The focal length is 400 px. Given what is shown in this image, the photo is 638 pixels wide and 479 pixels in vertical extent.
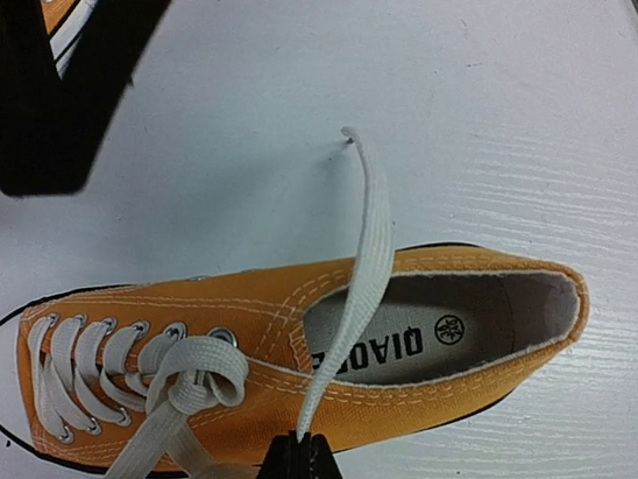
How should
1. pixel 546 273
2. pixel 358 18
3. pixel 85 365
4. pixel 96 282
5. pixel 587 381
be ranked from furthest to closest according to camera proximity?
pixel 358 18, pixel 96 282, pixel 587 381, pixel 85 365, pixel 546 273

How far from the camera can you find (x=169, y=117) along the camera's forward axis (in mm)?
207

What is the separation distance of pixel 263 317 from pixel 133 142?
0.16m

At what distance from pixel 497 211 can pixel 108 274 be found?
0.635ft

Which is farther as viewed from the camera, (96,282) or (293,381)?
(96,282)

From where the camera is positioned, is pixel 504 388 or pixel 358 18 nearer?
pixel 504 388

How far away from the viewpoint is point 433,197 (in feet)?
0.58

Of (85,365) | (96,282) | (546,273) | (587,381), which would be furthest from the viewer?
(96,282)

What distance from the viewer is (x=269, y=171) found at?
0.622 feet

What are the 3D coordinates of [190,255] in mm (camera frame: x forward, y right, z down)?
(181, -61, 8)

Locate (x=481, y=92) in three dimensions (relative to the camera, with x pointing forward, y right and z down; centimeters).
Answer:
(19.2, 8.8, -7.9)

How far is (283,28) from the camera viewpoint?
0.22 meters

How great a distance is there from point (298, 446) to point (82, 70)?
0.277 ft

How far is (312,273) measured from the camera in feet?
0.35

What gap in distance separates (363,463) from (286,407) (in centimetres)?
7.1

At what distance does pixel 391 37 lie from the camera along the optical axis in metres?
0.21

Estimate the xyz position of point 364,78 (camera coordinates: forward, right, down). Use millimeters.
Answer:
(200, 25, -86)

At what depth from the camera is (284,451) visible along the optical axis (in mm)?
80

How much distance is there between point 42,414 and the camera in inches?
4.67

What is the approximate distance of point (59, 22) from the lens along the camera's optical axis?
0.21 m

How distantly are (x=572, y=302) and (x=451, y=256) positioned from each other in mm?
36

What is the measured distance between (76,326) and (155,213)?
0.08 meters

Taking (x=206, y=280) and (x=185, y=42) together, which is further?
(x=185, y=42)
